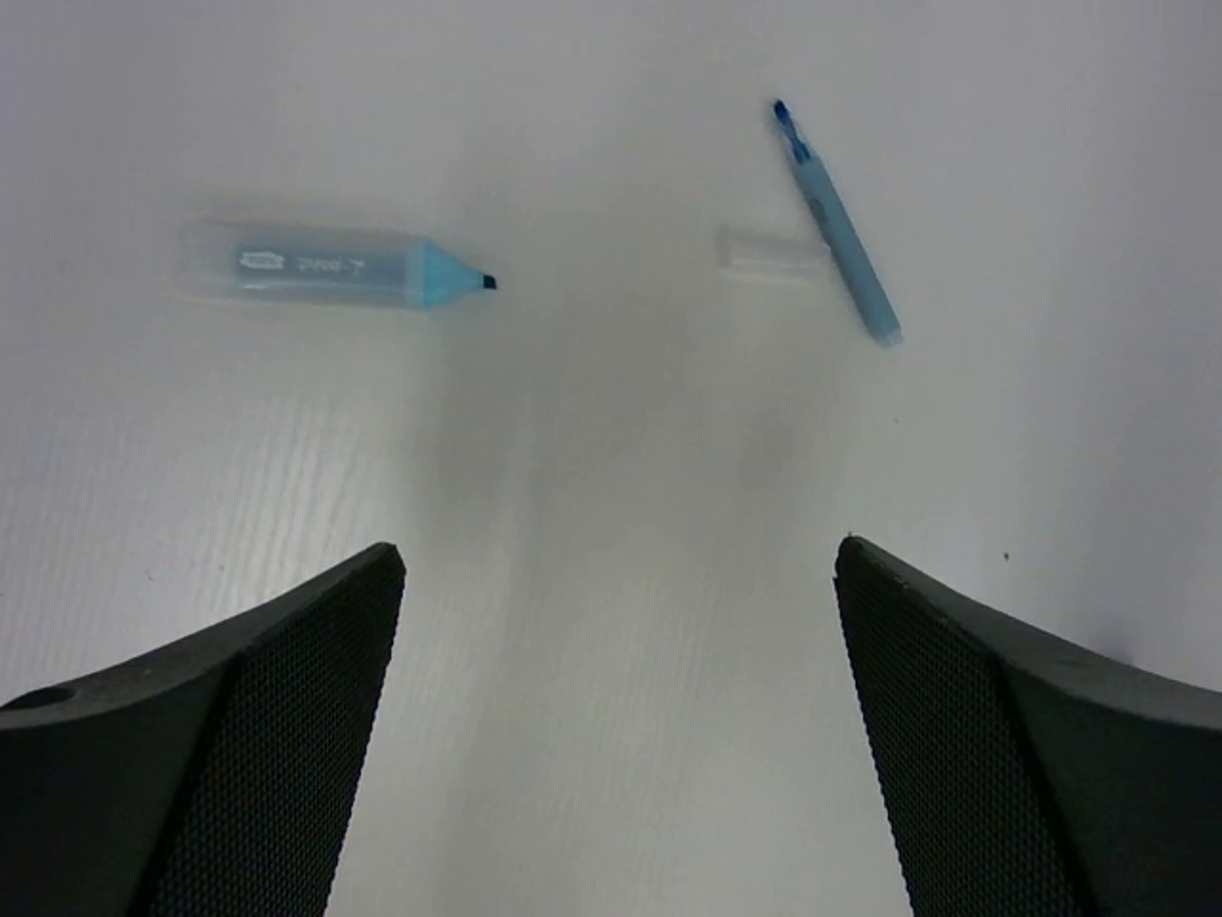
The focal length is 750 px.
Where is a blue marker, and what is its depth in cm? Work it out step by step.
Pixel: (812, 180)
Edge pixels: (776, 102), (892, 345)
Span in pixels = √((892 - 776)² + (345 - 102)²) = 269 px
Physical span ≈ 10.6 cm
Distance = focal length · physical span / span in pixels = 750 · 10.6 / 269 = 29.6 cm
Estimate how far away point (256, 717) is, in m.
0.091
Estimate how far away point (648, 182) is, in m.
0.282
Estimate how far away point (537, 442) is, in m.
0.278
